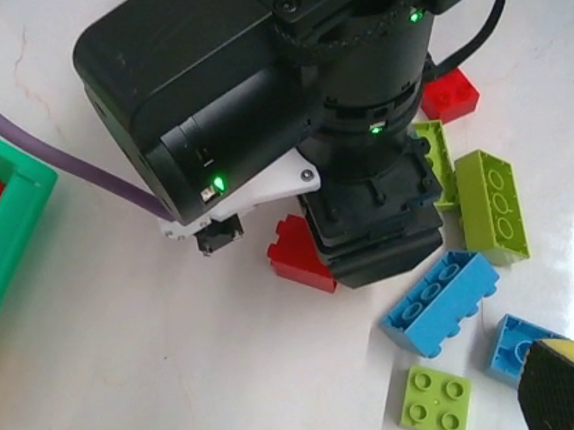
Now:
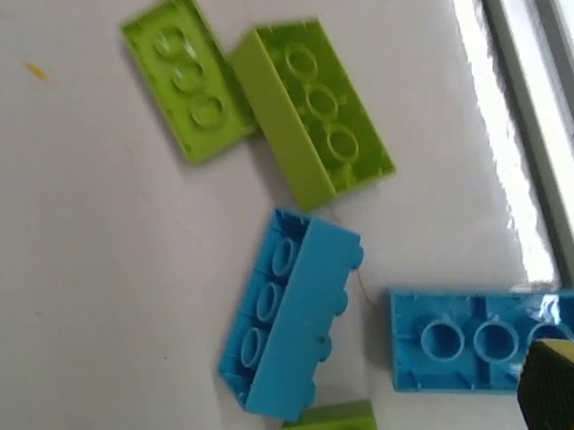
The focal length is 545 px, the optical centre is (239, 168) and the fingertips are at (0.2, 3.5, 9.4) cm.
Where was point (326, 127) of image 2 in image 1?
[498, 216]
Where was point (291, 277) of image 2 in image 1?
[450, 283]
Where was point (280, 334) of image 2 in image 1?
[433, 309]
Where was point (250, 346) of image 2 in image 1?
[411, 310]
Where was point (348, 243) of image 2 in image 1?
[491, 277]
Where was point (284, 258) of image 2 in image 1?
[449, 273]
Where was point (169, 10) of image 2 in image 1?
[424, 128]
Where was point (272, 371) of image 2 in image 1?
[421, 326]
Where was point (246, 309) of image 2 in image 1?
[412, 295]
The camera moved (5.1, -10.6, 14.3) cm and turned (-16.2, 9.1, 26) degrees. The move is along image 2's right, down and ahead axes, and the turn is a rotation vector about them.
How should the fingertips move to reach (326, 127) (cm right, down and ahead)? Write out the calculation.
In image 1: (498, 216)
Lens distortion: small
With the camera's turn undone = (498, 216) rotated by (16.2, -9.1, -26) degrees = (370, -32)
Disparity in y = -32 − 127 = -159 px
Pixels from centre = -32 − 168 = -200 px
Depth = (focal length × move down − pixels from centre × move ahead) ÷ disparity = (545 × (-10.6) − (-200) × 14.3) ÷ (-159) = (-5777 − (-2860)) ÷ (-159) = -2917 ÷ (-159) = 18.3 cm
Right of the camera = (x − centre x) × depth ÷ focal length = (326 − 239) × 18.3 ÷ 545 = 2.9 cm
Down from the camera = (y − centre y) × depth ÷ focal length = (127 − 168) × 18.3 ÷ 545 = -1.4 cm
Offset = (right, down, depth) − fingertips = (2.9, -1.4, 18.3) − (0.2, 3.5, 9.4) = (2.7, -4.9, 8.9) cm
Would the fingertips close on that exact spot? no
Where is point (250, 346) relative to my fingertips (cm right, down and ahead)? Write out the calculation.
In image 1: (411, 310)
Lens distortion: small
With the camera's turn undone = (411, 310) rotated by (16.2, -9.1, -26) degrees = (328, 90)
Disparity in y = 90 − 346 = -256 px
Pixels from centre = 90 − 168 = -78 px
Depth = (focal length × move down − pixels from centre × move ahead) ÷ disparity = (545 × (-10.6) − (-78) × 14.3) ÷ (-256) = (-5777 − (-1115.4)) ÷ (-256) = -4661.6 ÷ (-256) = 18.2 cm
Right of the camera = (x − centre x) × depth ÷ focal length = (250 − 239) × 18.2 ÷ 545 = 0.4 cm
Down from the camera = (y − centre y) × depth ÷ focal length = (346 − 168) × 18.2 ÷ 545 = 5.9 cm
Offset = (right, down, depth) − fingertips = (0.4, 5.9, 18.2) − (0.2, 3.5, 9.4) = (0.2, 2.4, 8.8) cm
Would the fingertips close on that exact spot? no
